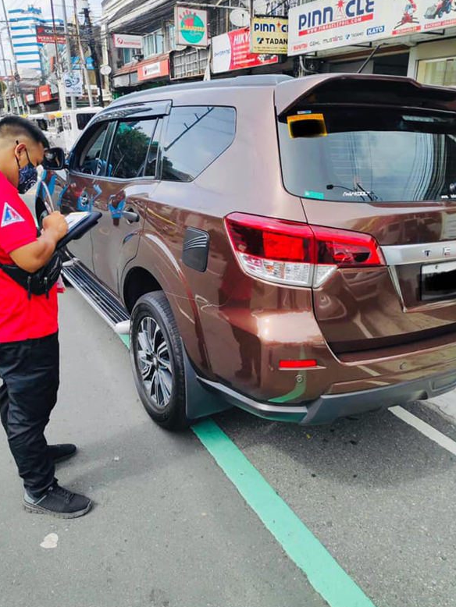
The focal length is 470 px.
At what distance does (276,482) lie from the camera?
8.21 feet

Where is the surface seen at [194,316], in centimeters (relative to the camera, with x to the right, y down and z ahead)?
(-17, 6, 231)

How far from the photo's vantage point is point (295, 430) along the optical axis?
116 inches

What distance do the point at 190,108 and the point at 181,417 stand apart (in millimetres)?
1781

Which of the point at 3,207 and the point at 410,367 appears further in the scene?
the point at 410,367

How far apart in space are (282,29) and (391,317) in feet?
35.7

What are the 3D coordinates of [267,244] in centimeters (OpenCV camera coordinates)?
(16, -24, 191)

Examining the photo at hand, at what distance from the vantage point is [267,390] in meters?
2.01

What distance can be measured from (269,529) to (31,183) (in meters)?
8.69

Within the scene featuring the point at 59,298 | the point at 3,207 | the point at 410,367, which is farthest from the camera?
the point at 59,298

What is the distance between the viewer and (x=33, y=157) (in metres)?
2.04

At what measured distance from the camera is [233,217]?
2015 mm

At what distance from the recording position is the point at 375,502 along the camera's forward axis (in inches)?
93.3

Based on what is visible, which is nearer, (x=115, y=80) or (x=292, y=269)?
(x=292, y=269)

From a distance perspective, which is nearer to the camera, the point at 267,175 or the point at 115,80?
the point at 267,175

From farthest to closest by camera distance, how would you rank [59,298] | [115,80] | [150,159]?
[115,80] > [59,298] > [150,159]

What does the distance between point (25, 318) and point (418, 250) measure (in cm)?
172

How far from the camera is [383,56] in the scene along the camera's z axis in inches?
407

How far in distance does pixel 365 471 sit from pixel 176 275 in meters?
1.48

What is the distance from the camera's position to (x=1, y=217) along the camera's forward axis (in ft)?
5.80

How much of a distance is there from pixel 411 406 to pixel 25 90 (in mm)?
65761

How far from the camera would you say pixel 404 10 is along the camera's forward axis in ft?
25.7

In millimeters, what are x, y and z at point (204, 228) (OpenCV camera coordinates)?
(-112, -353, 2183)
